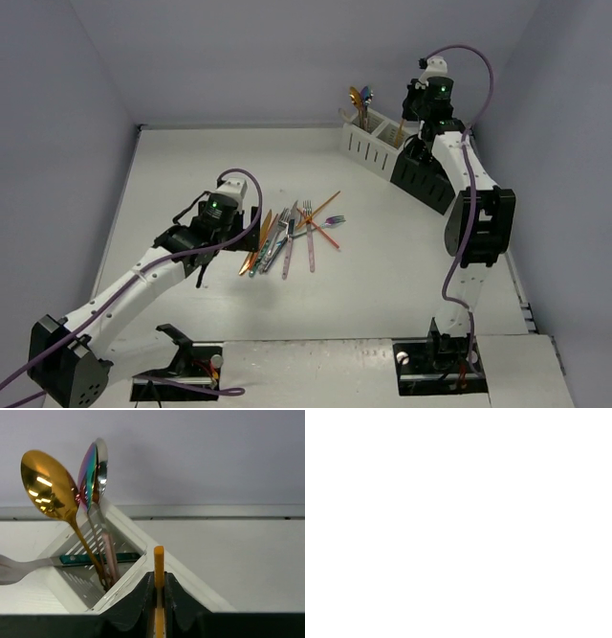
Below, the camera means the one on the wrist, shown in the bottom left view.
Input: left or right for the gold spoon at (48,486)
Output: left
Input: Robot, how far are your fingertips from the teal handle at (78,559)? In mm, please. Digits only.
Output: 139
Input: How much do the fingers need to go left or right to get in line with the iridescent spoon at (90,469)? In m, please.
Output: left: 0.065
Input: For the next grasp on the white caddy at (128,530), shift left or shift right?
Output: left
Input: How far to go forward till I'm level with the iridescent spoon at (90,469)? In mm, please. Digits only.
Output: 115
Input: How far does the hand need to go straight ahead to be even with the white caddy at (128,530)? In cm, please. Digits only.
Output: 8.5
